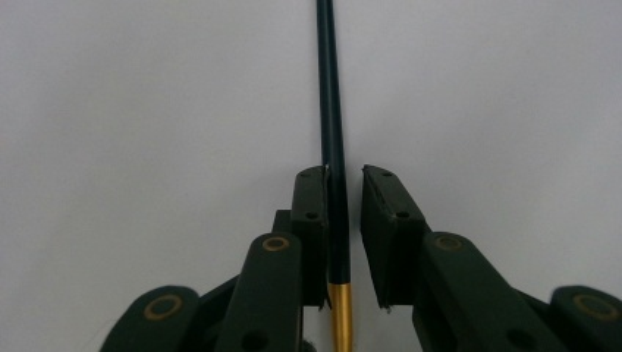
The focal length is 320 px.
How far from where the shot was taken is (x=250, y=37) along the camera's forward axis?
0.112m

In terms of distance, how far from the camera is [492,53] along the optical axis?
110 mm

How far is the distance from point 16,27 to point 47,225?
7.2 cm

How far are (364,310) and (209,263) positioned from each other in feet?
0.184

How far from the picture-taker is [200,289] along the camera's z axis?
111mm

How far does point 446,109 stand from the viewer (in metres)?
0.110

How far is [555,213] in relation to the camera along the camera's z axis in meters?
0.109

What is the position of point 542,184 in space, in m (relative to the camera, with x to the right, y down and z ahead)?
(0.080, 0.003, 0.109)

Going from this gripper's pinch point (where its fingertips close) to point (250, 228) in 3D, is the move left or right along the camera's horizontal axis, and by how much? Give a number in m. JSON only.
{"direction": "left", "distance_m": 0.031}

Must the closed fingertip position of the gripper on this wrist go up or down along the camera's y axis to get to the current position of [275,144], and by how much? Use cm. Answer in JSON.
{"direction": "up", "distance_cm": 1.8}

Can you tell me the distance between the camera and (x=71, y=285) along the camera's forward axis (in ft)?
0.368

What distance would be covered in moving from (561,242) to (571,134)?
0.038 m

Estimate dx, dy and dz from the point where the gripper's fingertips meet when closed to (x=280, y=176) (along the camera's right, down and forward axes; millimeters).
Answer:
(-20, -7, -2)

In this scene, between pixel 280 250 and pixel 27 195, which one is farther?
pixel 27 195

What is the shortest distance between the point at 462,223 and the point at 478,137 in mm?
30

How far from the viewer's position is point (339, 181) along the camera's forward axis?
3.81 inches

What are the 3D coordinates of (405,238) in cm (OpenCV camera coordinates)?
(2.1, 1.4, 6.9)

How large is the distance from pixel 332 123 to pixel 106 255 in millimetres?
92

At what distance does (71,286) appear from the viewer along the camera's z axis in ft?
0.368

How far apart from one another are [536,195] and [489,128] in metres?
0.028

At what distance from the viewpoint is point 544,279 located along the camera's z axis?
4.28 inches

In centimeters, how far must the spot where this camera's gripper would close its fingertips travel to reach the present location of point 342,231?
2.2

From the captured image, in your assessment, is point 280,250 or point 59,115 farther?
point 59,115

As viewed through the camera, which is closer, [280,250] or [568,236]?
[280,250]

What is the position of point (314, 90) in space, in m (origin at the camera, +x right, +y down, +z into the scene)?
(0.001, -0.030, 0.111)
